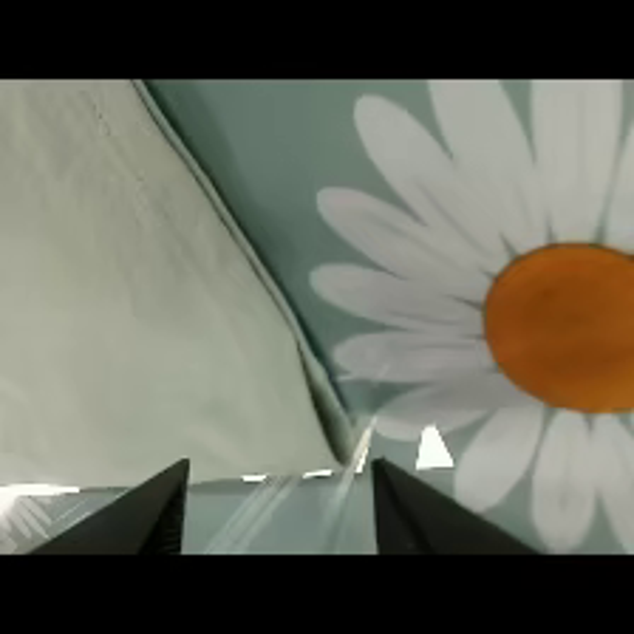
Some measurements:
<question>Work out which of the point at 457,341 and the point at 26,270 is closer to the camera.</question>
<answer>point at 457,341</answer>
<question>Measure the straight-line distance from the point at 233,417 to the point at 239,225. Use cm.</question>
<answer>6.6</answer>
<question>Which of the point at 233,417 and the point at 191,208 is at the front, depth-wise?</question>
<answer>point at 191,208</answer>
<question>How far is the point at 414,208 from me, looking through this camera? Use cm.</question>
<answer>13.4</answer>
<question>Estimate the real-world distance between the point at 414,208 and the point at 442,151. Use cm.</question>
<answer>1.3</answer>
